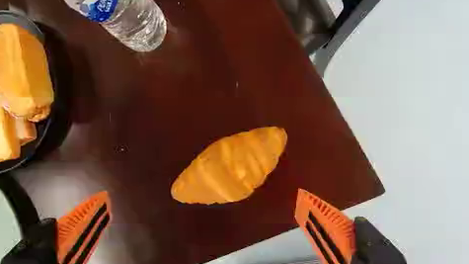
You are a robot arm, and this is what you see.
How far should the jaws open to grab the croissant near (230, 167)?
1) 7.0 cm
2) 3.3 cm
1
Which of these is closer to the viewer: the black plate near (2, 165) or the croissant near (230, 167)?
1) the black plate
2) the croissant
2
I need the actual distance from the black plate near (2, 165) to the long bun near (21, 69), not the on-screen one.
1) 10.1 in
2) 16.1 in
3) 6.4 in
3
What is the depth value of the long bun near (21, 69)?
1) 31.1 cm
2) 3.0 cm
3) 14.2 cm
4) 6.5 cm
1
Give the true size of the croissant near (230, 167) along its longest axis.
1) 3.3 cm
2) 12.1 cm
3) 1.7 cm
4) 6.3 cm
2
